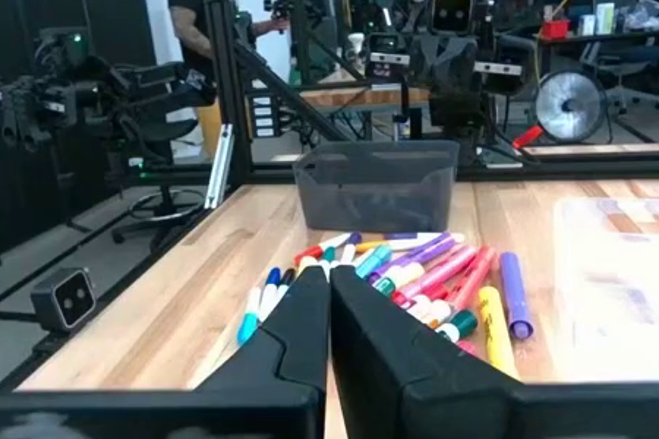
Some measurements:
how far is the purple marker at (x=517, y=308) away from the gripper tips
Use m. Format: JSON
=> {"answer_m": 0.329}
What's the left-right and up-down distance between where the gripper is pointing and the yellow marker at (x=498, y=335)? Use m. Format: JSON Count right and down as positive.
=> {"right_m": 0.150, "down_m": 0.164}
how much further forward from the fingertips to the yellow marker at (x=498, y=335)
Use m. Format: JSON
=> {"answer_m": 0.211}
